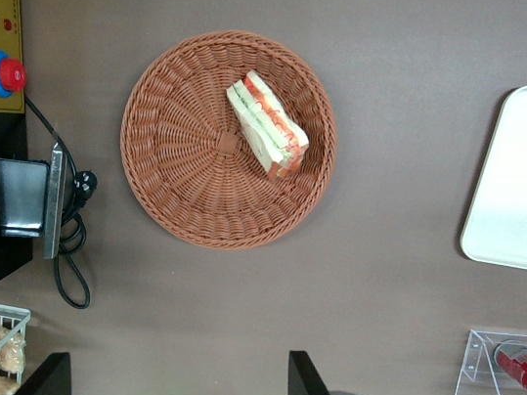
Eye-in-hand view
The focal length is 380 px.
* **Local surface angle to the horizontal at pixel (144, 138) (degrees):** 54
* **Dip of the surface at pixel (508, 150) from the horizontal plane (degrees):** 1
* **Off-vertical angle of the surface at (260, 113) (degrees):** 46
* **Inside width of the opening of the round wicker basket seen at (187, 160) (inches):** 10.7
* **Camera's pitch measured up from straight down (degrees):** 11
